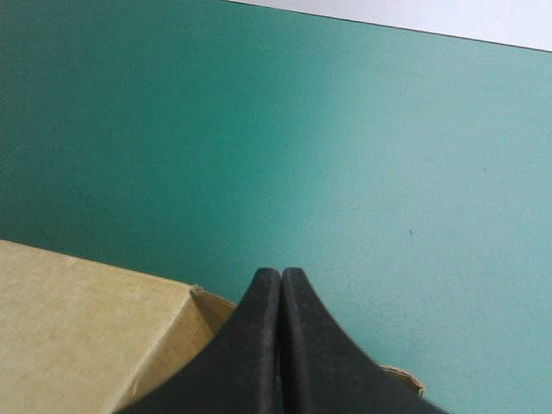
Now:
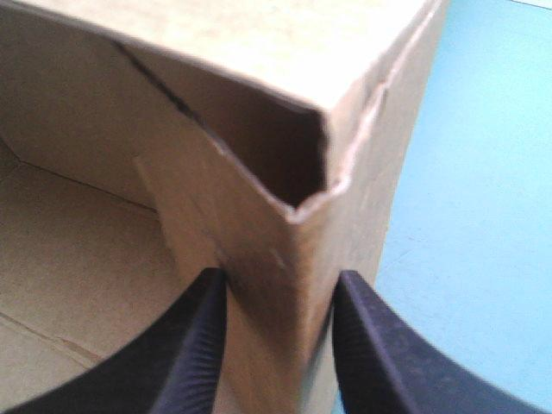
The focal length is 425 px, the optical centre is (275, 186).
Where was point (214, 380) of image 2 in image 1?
on the gripper
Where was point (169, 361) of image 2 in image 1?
on the gripper
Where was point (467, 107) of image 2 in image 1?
[327, 167]
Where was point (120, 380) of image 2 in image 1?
on the gripper
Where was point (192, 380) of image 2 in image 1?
on the gripper
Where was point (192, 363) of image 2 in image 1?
on the gripper
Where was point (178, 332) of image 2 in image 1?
on the gripper
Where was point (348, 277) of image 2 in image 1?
on the gripper
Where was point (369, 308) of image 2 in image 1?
on the gripper
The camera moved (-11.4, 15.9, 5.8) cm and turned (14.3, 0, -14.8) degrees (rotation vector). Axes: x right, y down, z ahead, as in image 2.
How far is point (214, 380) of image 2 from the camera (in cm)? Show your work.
Same point in image 1: it moves with the camera, so can't triangulate
Depth: about 10.5 cm
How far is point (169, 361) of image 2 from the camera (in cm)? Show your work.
Same point in image 1: it moves with the camera, so can't triangulate
Depth: about 7.3 cm
